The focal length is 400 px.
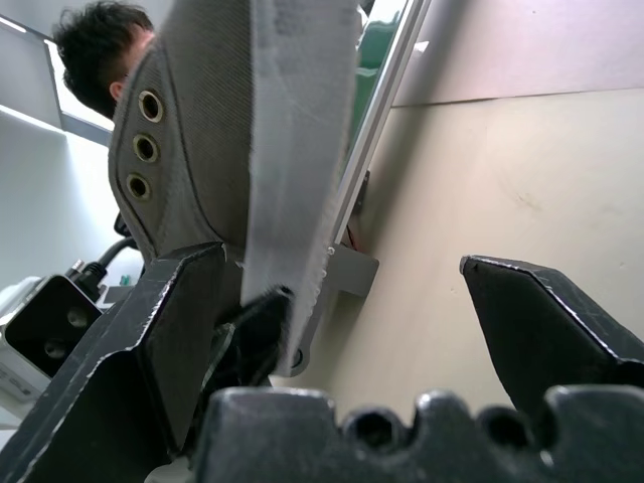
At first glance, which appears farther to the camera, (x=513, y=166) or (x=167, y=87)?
(x=513, y=166)

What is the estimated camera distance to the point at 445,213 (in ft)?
1.086

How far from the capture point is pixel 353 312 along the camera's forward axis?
0.394 meters

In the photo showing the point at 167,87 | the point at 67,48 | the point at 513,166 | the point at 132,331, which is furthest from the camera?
the point at 67,48

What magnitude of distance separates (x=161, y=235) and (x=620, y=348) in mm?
126

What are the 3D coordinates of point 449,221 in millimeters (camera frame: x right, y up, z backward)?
(108, 15, -323)

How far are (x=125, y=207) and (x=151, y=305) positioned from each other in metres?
0.084

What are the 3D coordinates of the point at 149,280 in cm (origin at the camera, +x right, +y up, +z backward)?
(-3.1, -0.7, -7.3)

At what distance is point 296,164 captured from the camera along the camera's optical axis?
98mm

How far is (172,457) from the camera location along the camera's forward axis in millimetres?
69

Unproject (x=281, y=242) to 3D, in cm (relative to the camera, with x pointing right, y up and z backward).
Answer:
(-1.0, 0.0, -11.3)

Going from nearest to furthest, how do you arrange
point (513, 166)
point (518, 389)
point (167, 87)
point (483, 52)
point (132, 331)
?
point (132, 331)
point (518, 389)
point (167, 87)
point (513, 166)
point (483, 52)

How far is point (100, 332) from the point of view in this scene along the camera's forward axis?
6.2cm

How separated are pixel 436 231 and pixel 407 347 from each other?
98 mm

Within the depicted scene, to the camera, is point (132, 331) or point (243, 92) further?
point (243, 92)

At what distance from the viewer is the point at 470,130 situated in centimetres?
33.9

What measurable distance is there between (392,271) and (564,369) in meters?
0.298

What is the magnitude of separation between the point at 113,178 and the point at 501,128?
0.934ft

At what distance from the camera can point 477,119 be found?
33.7 cm

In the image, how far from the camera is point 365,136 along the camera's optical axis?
333 mm

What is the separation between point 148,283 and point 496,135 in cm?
30.8

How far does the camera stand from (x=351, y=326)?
0.390 meters

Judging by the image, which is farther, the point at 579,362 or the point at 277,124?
the point at 277,124
